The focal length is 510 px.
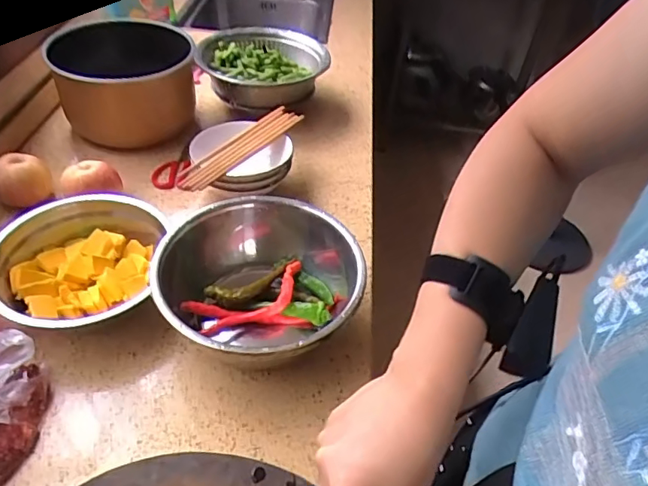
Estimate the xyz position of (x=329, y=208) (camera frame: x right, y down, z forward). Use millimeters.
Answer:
(9, -55, 816)

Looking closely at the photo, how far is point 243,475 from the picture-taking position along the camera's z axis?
452 millimetres

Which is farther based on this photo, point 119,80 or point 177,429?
point 119,80

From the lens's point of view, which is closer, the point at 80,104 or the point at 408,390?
the point at 408,390

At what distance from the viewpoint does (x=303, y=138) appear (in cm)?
93.9

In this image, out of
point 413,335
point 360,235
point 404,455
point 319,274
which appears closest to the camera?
point 404,455

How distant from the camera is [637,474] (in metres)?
0.199

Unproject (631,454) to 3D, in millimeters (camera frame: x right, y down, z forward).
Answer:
(124, 85, 203)

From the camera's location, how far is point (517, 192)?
36.2cm

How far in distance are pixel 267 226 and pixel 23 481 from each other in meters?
0.379

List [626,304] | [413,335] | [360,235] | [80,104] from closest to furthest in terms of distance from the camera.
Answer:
1. [626,304]
2. [413,335]
3. [360,235]
4. [80,104]

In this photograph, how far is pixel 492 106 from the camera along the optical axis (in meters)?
2.569

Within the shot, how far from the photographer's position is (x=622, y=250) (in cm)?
22.6

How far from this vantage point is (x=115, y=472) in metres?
0.440

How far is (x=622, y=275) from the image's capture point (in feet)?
0.718

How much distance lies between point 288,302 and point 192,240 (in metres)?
0.154

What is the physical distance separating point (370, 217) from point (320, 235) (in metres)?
0.118

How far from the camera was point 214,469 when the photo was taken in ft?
1.491

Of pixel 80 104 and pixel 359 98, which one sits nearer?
pixel 80 104

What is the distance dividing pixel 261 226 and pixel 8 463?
1.215ft

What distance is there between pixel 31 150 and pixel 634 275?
0.955 m

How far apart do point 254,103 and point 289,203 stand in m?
0.351

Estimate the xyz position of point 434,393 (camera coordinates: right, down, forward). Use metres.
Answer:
(0.070, 0.095, 0.321)
